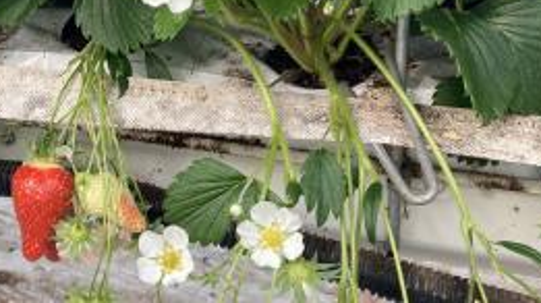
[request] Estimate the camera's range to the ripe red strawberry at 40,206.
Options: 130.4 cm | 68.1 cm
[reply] 68.1 cm
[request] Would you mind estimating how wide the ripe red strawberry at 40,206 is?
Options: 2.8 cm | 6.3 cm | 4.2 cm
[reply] 2.8 cm
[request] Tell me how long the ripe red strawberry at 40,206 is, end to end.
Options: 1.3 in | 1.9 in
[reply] 1.9 in
